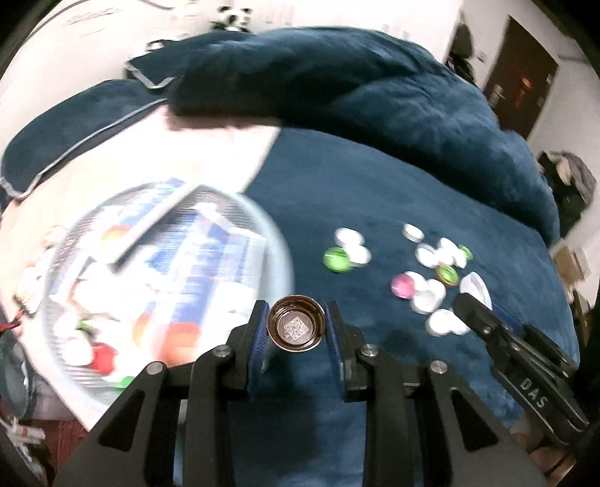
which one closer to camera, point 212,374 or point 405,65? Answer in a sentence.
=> The nearer one is point 212,374.
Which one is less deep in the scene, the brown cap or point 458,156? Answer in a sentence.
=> That would be the brown cap.
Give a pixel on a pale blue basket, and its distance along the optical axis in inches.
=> 276,243, 8.1 in
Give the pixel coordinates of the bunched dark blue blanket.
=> 338,96
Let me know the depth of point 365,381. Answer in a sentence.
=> That's 2.7 in.
